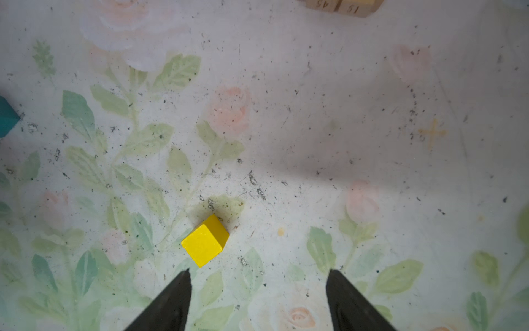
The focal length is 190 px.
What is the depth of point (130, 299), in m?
0.216
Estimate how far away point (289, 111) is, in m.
0.184
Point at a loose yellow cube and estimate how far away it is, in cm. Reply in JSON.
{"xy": [205, 240], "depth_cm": 17.1}
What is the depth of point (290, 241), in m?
0.198
